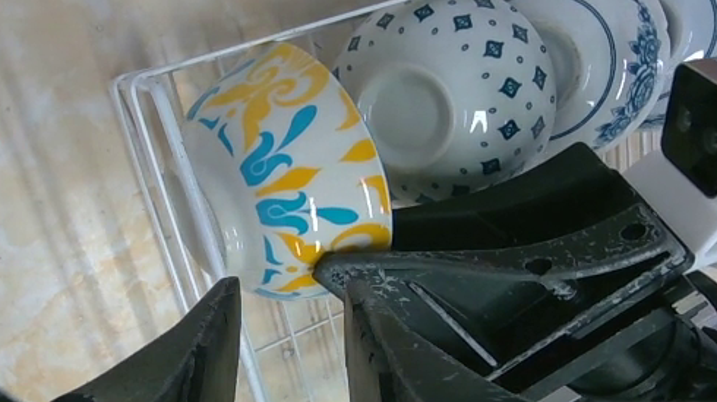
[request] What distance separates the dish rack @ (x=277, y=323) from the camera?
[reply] 391 mm.
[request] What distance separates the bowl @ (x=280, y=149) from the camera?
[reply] 204 mm.
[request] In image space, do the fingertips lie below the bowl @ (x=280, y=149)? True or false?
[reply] True.
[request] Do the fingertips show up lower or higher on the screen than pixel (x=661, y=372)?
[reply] Higher.
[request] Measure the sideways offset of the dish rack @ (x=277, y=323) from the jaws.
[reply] 11 mm to the left.
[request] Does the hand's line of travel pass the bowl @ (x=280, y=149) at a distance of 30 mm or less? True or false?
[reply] True.
